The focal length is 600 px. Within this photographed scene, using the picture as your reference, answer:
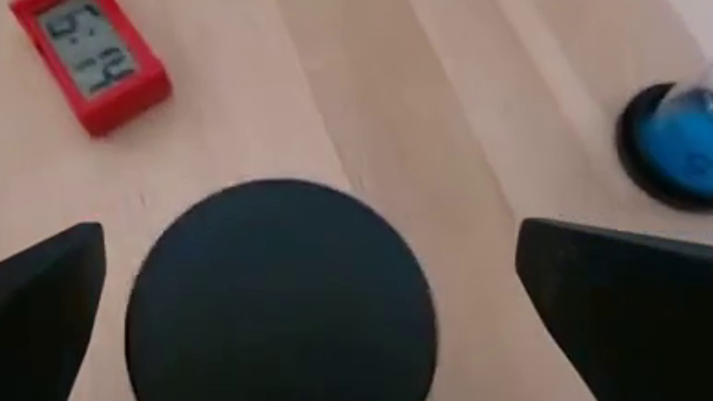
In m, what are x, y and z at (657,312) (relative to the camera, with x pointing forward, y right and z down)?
(0.084, 0.038, 0.014)

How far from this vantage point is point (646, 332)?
0.284ft

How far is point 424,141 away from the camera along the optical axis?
8.38 inches

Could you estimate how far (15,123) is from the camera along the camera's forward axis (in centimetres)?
20.0

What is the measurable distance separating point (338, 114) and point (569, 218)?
0.274ft

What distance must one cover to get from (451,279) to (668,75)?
11.3 cm

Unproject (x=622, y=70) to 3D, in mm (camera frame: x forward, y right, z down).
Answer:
(230, 95, -48)

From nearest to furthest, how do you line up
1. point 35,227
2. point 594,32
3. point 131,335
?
point 131,335
point 35,227
point 594,32

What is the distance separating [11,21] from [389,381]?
0.213 meters

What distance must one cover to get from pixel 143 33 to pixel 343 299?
170 mm

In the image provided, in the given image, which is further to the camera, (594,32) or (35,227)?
(594,32)

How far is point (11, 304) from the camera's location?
0.071m

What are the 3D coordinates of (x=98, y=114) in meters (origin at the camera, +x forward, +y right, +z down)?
(0.193, -0.089, -0.029)

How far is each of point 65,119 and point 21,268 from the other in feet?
0.464

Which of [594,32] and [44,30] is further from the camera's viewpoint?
[594,32]

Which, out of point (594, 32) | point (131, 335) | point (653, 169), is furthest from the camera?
point (594, 32)

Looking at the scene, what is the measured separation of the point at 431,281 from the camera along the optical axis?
196 millimetres

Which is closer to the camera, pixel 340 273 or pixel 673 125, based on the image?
pixel 340 273

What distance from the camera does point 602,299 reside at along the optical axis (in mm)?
94

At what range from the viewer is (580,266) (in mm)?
98

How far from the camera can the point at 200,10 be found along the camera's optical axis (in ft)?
0.735

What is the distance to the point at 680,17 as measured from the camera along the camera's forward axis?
24.1 cm
